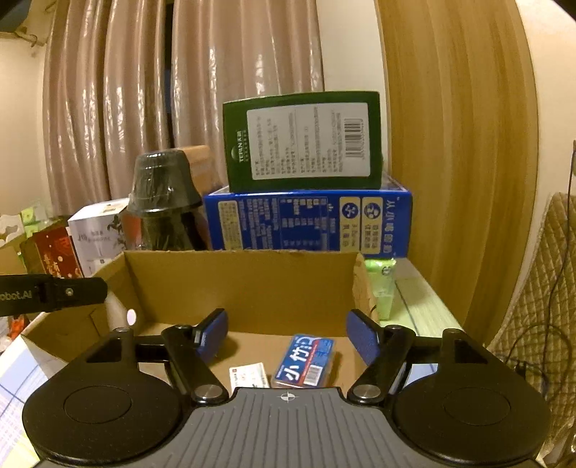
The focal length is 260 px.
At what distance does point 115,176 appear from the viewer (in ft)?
4.125

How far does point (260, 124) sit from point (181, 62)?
122.7 cm

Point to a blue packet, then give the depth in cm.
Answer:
(306,365), 26.8 cm

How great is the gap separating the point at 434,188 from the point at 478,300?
0.391 m

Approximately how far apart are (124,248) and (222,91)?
42.71 inches

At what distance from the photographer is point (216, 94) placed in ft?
3.750

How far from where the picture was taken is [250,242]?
372mm

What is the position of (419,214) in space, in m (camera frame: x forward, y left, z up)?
(0.543, -0.293, 0.074)

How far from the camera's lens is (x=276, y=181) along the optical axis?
0.339 m

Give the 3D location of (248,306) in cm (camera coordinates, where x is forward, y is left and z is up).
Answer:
(34.7, 5.0, -7.7)

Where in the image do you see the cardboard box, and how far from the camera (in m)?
(245, 281), 0.331 m

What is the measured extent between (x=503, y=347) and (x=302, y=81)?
1.373 metres

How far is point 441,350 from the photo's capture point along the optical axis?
7.1 centimetres

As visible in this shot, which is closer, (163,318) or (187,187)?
(187,187)

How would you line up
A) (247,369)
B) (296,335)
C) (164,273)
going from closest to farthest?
(247,369), (296,335), (164,273)

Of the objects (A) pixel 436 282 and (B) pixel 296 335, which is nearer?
(B) pixel 296 335

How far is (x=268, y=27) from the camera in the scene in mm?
1002

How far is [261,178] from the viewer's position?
340 millimetres

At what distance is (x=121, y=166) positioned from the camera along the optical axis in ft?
4.096
